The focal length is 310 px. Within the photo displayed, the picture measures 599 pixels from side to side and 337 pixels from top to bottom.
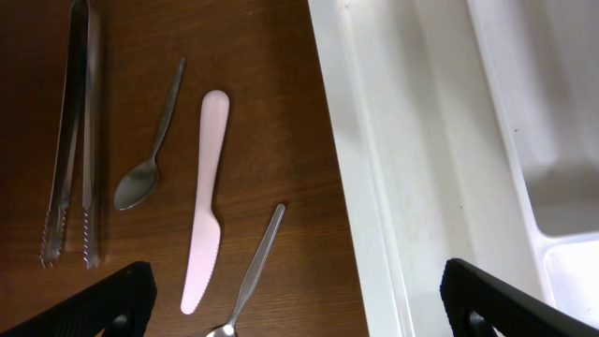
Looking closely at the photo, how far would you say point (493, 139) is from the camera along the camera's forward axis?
8.23 inches

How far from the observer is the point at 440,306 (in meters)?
0.204

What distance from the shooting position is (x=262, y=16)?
252 mm

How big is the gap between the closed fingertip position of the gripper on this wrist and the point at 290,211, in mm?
135

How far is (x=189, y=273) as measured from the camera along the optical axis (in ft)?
0.779

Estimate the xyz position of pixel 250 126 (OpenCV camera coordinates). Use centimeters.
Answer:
(-4.0, -3.4, 24.3)

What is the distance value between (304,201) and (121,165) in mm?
163

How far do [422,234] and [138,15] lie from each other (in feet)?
0.994

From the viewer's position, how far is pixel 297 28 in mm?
245

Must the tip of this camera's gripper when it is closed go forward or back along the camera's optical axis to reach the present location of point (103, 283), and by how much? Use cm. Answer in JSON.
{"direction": "back", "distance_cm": 1.9}

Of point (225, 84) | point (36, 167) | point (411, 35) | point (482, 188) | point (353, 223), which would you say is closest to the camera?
point (353, 223)

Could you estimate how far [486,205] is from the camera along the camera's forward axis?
0.673 ft

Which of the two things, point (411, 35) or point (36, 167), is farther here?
point (36, 167)

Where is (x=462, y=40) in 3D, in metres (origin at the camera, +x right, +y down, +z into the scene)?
(0.118, -0.094, 0.220)

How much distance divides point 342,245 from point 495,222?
0.105 m

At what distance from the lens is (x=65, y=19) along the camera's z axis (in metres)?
0.288

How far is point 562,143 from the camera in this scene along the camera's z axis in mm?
201

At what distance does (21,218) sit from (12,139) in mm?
75

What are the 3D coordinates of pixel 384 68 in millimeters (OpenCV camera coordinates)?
(63, -76, 228)

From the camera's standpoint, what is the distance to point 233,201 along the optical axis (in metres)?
0.239

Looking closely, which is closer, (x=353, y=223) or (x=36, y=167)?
(x=353, y=223)

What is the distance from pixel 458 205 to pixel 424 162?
3.7 cm

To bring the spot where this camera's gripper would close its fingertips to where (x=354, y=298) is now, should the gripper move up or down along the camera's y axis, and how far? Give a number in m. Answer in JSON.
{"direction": "down", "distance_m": 0.058}

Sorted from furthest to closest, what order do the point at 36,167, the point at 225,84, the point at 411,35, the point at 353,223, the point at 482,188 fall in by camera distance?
the point at 36,167
the point at 225,84
the point at 411,35
the point at 482,188
the point at 353,223

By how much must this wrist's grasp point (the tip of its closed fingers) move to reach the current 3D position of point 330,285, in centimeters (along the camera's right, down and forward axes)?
(2.2, 5.0, 12.4)

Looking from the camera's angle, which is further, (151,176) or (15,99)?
(15,99)

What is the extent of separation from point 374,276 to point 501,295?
0.340 ft
